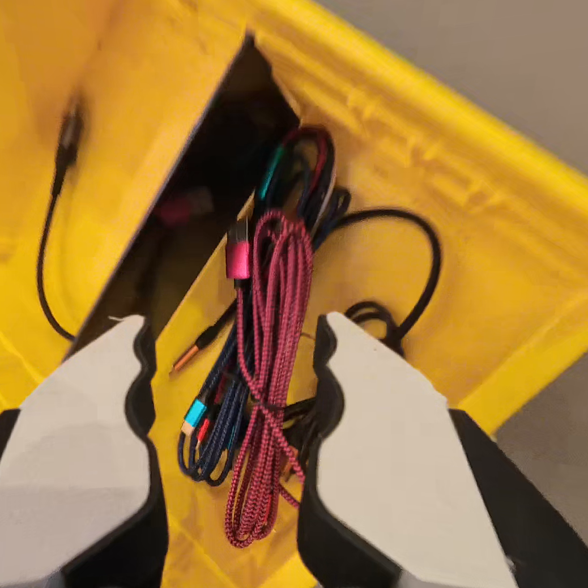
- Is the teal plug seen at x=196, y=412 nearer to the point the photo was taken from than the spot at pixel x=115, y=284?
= No.
